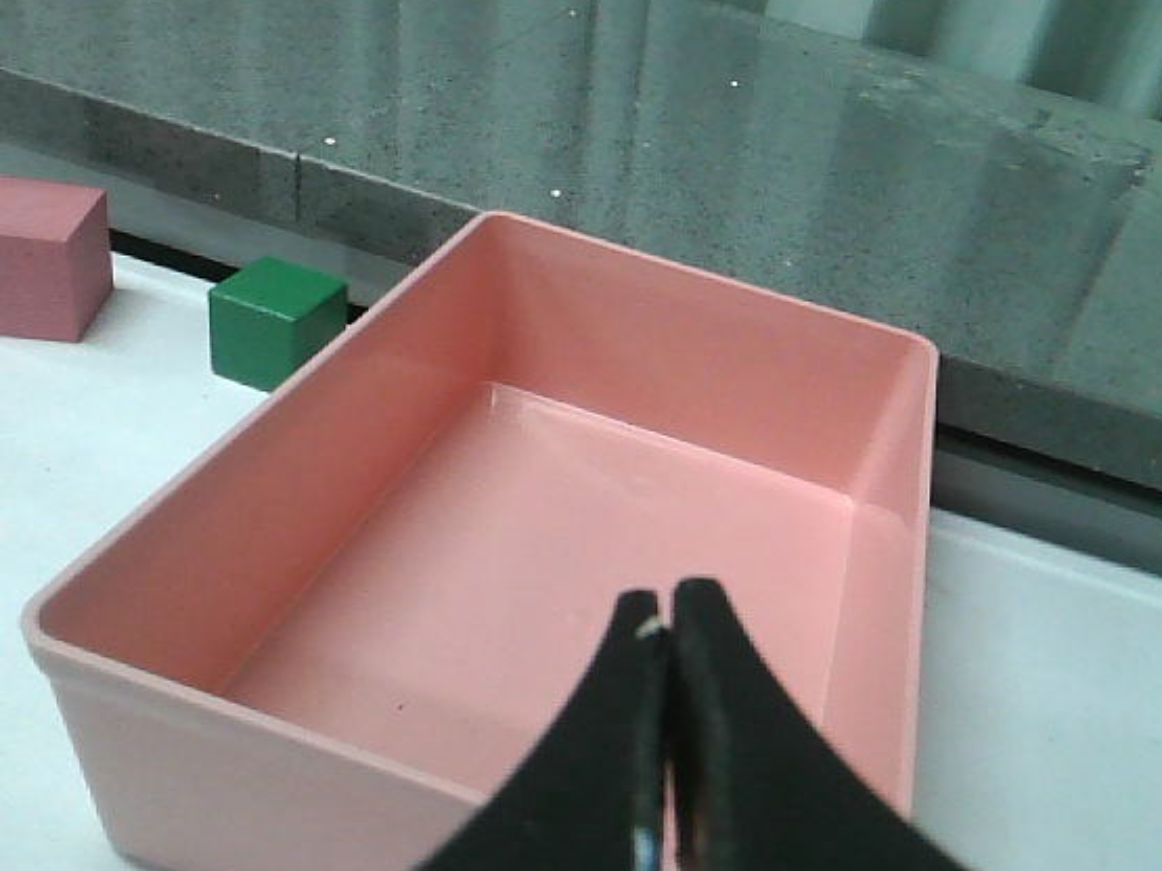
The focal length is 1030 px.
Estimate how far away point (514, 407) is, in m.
0.553
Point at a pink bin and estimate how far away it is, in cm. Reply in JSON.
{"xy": [315, 652], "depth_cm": 39.4}
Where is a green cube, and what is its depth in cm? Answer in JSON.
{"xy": [277, 310], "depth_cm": 50.6}
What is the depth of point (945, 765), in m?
0.421
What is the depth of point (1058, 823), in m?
0.409
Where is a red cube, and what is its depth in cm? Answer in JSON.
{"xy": [53, 222], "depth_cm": 50.9}
